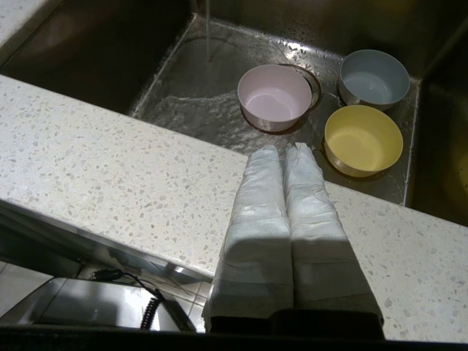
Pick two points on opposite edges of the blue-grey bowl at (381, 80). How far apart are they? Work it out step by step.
Physical span ≈ 12.4 cm
Opposite edges: (340, 69), (409, 88)
Span in the image = √((409 − 340)² + (88 − 69)²) = 72 px
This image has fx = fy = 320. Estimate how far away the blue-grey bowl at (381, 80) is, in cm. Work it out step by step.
Distance from the camera = focal length × physical span / span in the image = 320 × 12.4 / 72 = 55.1 cm
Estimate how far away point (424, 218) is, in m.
0.239
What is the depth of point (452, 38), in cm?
51.6
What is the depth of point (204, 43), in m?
0.636
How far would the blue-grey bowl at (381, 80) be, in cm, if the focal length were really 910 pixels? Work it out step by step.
Distance from the camera = focal length × physical span / span in the image = 910 × 12.4 / 72 = 156.7 cm
